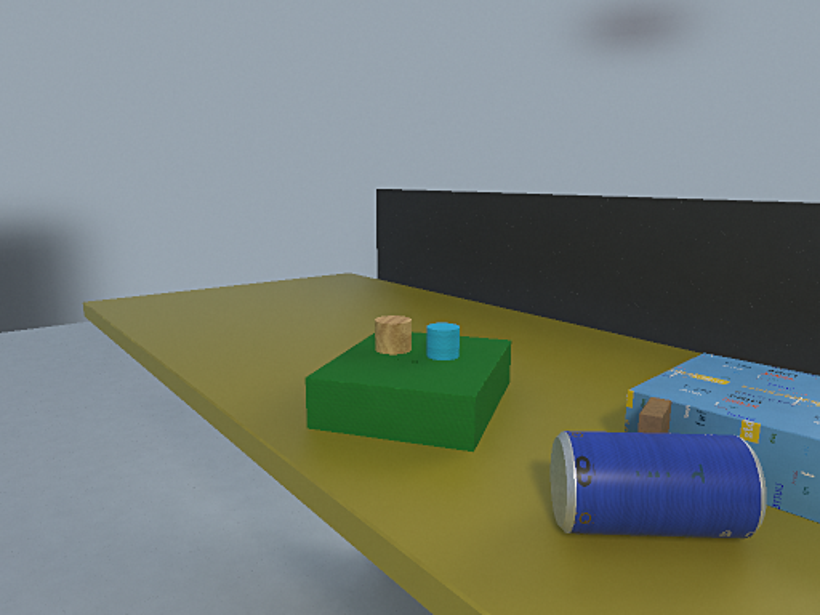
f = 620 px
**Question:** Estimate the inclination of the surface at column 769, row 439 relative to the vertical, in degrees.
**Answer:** roughly 0°

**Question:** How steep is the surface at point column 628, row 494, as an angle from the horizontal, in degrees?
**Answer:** roughly 75°

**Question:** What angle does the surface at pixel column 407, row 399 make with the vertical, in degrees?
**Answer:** roughly 0°

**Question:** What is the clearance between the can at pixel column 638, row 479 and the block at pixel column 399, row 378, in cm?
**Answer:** roughly 9.5 centimeters

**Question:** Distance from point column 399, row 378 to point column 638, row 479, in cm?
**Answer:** roughly 24.3 centimeters

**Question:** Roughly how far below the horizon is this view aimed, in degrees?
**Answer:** roughly 12°

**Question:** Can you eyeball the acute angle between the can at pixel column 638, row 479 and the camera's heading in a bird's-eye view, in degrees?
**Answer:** roughly 87°

